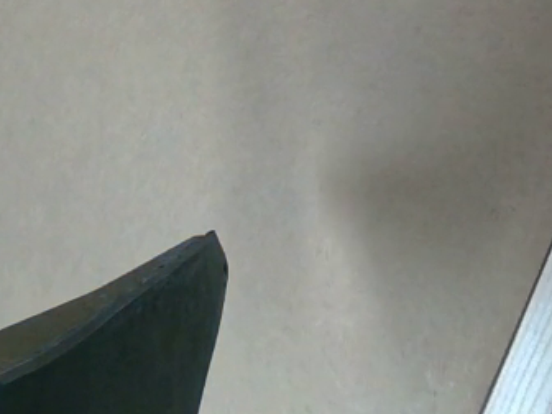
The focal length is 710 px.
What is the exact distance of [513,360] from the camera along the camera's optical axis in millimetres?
174

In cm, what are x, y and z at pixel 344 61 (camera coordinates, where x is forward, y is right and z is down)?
(17.7, 1.7, -3.6)

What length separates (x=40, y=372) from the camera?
0.088m

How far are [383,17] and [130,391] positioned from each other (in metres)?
0.104

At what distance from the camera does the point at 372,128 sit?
0.585ft

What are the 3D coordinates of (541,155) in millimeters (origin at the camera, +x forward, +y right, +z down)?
(158, 62, -12)

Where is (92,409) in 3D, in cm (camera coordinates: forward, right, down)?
(10.0, -2.3, 2.6)

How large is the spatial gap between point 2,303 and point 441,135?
16.7 centimetres

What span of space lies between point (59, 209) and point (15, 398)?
16.1cm

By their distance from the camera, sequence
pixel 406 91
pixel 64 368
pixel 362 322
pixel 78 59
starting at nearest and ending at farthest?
pixel 64 368
pixel 406 91
pixel 362 322
pixel 78 59

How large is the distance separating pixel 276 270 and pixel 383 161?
1.80 inches

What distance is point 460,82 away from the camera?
6.43 inches

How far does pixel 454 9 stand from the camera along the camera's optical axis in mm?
160

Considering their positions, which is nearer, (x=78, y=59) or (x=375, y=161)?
(x=375, y=161)

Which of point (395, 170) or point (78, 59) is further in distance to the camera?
point (78, 59)

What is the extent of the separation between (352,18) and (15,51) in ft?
0.362

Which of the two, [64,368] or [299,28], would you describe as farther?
[299,28]

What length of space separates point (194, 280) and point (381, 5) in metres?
0.080

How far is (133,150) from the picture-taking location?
218mm

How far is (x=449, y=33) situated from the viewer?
0.531ft

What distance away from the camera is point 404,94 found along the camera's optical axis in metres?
0.171

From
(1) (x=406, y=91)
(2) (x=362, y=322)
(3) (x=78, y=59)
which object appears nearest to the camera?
(1) (x=406, y=91)

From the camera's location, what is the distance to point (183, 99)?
205 millimetres
